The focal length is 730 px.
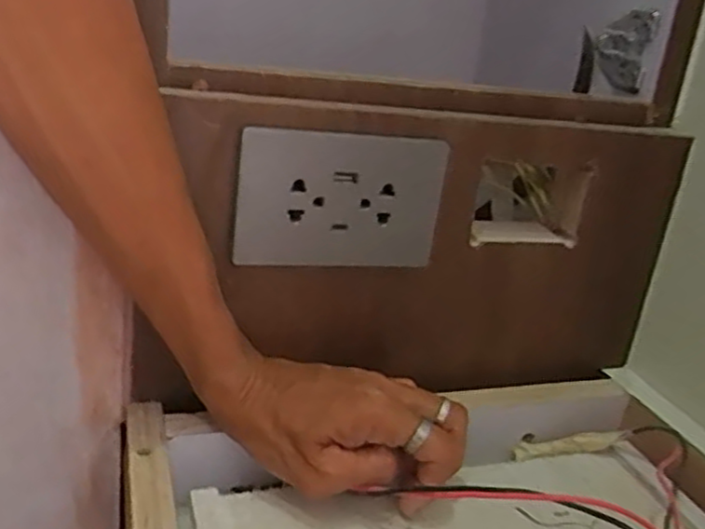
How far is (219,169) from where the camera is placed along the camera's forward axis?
1.259 feet

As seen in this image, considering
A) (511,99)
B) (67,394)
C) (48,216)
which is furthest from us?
(511,99)

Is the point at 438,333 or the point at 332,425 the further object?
the point at 438,333

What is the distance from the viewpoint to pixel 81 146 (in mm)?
302

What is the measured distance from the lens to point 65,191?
0.32 meters

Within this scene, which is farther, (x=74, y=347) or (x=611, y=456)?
(x=611, y=456)

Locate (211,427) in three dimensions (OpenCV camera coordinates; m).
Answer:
(-0.080, 0.092, 0.414)

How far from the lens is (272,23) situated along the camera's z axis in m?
1.01

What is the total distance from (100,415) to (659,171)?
0.39m

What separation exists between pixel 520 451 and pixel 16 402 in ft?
1.04

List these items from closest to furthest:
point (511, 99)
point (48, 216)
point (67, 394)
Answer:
1. point (48, 216)
2. point (67, 394)
3. point (511, 99)

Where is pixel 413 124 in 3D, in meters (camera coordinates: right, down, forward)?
(0.035, -0.080, 0.418)

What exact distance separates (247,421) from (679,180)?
32.7cm

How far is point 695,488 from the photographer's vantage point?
0.44m

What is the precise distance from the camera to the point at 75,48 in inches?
11.03

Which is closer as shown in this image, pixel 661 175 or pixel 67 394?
pixel 67 394

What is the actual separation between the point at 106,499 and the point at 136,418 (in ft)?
0.23

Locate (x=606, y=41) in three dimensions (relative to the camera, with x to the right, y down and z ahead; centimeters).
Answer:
(19.4, -17.0, 55.7)

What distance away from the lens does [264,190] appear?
39.5 cm

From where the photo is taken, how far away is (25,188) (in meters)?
0.36

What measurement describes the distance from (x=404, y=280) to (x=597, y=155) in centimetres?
15.4

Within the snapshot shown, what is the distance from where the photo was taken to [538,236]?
19.52 inches

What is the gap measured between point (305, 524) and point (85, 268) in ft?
0.59
